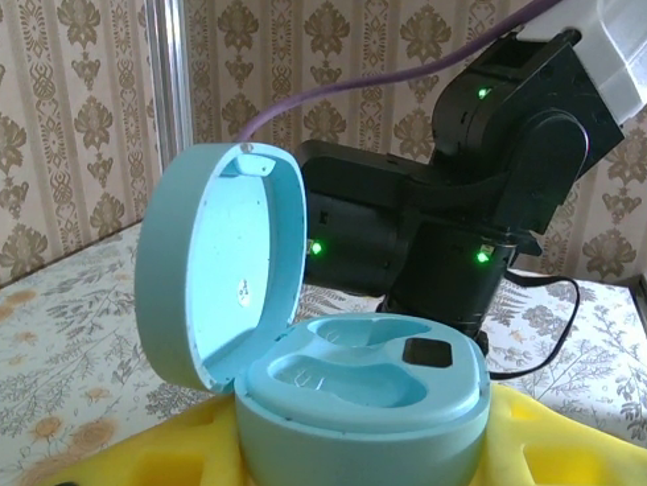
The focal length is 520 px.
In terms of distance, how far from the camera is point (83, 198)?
729 mm

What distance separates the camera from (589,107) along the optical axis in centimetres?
22.7

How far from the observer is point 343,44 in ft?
2.36

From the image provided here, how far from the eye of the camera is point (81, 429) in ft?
1.34

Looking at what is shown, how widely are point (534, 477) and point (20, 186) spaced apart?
2.279ft

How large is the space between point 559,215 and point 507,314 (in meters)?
0.20

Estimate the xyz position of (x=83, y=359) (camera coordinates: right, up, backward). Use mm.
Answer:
(-221, -108, -490)

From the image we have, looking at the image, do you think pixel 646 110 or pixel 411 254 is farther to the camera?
pixel 646 110

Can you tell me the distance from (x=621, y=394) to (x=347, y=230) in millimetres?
355

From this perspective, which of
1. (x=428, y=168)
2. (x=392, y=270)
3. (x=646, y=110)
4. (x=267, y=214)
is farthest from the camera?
(x=646, y=110)

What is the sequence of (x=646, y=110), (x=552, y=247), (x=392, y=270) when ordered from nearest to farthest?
(x=392, y=270)
(x=646, y=110)
(x=552, y=247)

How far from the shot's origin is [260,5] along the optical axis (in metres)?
0.74

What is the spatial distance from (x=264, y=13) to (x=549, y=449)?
30.53 inches

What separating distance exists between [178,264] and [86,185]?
2.398ft

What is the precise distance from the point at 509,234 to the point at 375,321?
0.16 m

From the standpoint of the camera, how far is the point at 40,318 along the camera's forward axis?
55.3 centimetres

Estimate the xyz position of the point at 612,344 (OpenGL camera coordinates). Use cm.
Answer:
(30.1, -10.5, -51.6)

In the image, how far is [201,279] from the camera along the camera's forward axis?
3.79 inches

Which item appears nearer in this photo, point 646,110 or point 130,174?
point 646,110

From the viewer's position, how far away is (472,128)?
0.774 ft

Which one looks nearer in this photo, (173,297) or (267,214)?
(173,297)

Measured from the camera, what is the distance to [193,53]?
812mm

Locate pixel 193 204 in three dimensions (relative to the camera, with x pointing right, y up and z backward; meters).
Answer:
(-0.018, 0.006, -0.074)
